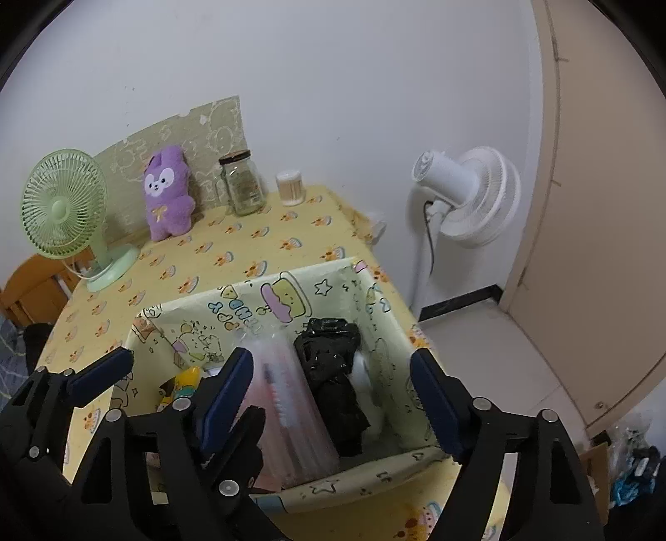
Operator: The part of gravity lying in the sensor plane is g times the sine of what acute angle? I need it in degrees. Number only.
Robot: 53
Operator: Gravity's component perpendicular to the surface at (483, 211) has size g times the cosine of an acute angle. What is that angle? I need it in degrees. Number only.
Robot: 63
